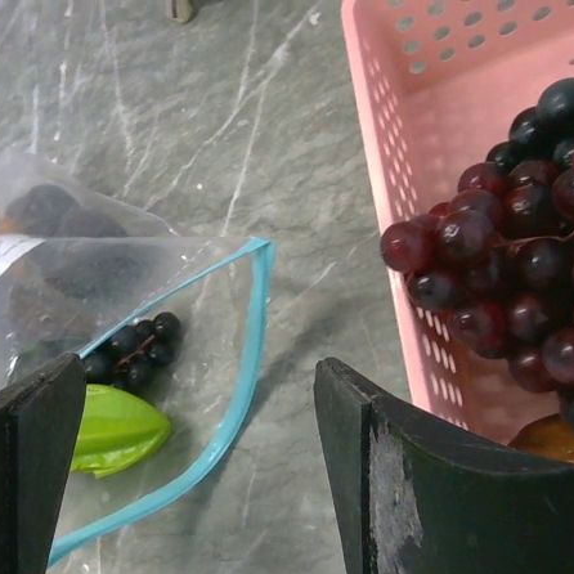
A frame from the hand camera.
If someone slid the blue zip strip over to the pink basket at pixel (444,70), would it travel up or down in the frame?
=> up
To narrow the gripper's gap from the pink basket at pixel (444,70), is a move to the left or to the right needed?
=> right
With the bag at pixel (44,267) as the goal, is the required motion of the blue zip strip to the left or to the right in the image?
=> left
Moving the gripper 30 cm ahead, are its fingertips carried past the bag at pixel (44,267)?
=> Yes
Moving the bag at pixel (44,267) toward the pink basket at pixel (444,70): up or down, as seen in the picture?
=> up
